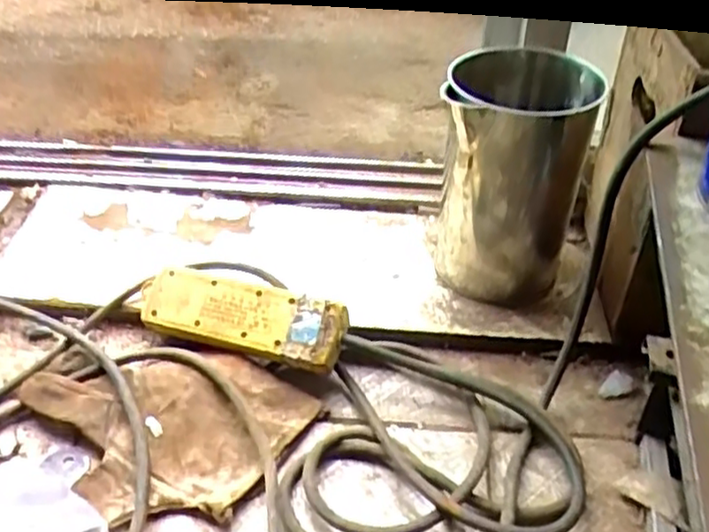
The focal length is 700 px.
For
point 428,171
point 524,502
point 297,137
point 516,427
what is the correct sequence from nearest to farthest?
1. point 524,502
2. point 516,427
3. point 428,171
4. point 297,137

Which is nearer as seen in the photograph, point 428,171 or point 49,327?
point 49,327

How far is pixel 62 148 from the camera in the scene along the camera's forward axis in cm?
89.5

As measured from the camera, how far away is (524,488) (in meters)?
0.531

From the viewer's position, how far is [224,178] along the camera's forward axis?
829 mm

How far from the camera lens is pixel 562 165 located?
601mm

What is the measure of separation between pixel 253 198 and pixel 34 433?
360 millimetres

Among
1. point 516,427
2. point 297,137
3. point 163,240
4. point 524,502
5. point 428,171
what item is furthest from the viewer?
point 297,137

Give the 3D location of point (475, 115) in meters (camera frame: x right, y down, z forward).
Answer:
(0.101, -0.126, 0.583)

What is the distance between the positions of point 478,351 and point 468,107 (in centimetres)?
22.0

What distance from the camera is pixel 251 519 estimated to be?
515 millimetres

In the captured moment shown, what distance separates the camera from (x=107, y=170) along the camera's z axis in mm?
861

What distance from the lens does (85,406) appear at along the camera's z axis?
57.0cm

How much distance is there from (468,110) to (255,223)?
1.002 ft

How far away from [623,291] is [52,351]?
20.43 inches

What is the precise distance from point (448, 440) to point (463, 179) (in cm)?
22.6

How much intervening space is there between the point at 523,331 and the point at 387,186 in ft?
0.898

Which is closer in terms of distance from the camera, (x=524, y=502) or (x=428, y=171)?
(x=524, y=502)

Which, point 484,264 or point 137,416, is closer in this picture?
point 137,416

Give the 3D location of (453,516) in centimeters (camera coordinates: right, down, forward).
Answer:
(7.0, 17.8, 49.6)

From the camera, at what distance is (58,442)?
556 millimetres

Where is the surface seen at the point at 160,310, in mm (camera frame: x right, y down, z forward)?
(-178, 41, 639)

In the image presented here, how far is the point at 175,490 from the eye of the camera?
52.2cm
